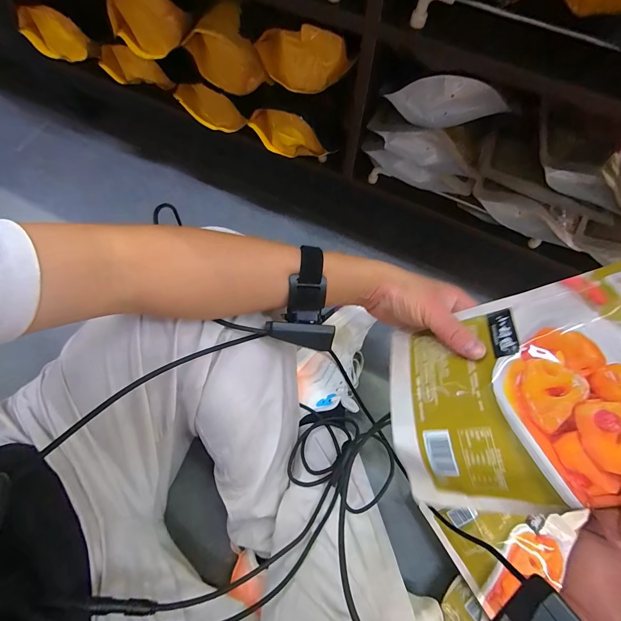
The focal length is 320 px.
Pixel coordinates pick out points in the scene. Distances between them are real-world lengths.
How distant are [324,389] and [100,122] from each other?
2.525 feet

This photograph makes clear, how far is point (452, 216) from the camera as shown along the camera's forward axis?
507 millimetres

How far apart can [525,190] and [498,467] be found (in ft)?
1.079

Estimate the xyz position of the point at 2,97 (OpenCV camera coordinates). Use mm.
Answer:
(-726, -503, 751)

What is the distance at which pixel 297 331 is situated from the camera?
324 millimetres

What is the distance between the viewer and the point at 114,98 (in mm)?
646

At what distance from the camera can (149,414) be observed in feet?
1.179

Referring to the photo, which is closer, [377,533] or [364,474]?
[377,533]

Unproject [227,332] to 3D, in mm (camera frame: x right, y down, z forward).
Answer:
(-87, 23, 335)

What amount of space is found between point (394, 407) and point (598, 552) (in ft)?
0.543

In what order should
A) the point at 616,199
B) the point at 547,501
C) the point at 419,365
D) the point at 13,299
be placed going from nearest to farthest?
1. the point at 13,299
2. the point at 547,501
3. the point at 419,365
4. the point at 616,199

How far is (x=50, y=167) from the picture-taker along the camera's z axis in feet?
2.378

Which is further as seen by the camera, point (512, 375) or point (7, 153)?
point (7, 153)

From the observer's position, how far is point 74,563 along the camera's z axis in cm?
26.6

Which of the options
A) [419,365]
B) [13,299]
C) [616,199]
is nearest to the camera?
[13,299]

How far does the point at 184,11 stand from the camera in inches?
15.11

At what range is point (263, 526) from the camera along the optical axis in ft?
1.332

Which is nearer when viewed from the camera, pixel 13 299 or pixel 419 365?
pixel 13 299

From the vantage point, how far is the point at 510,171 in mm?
401

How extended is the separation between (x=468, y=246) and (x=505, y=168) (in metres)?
0.152

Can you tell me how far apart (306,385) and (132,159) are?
625 mm

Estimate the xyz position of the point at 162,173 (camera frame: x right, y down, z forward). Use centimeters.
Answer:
(-32.3, -29.9, 69.5)
